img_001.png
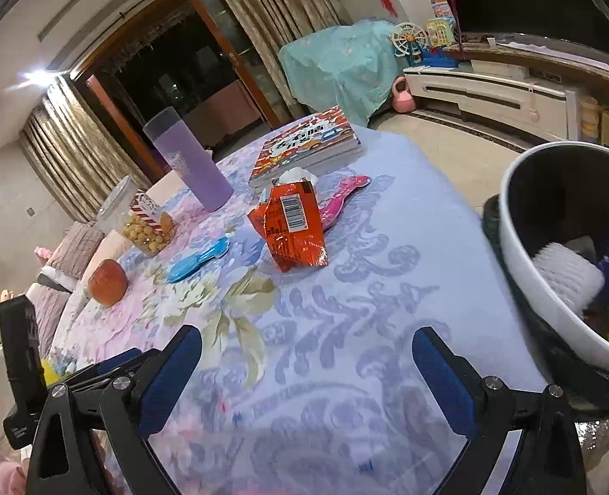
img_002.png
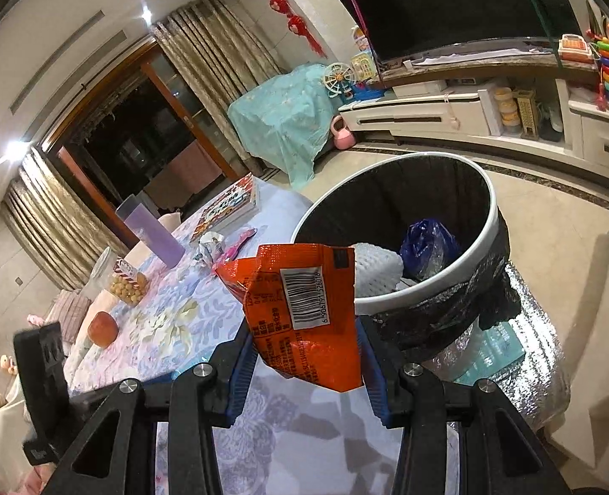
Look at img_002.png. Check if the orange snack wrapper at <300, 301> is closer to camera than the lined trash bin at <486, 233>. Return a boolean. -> True
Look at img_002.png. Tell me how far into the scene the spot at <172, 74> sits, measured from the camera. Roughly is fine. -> 214 cm
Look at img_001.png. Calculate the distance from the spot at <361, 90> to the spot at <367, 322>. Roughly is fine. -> 172 cm
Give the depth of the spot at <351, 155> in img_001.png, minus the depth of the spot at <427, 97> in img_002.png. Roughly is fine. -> -68 cm
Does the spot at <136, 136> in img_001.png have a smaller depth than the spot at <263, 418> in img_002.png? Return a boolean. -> False
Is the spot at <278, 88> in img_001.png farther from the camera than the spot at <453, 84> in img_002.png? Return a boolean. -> True
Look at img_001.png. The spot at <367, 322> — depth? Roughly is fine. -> 15 cm
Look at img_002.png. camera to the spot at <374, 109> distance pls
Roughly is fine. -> 139 cm
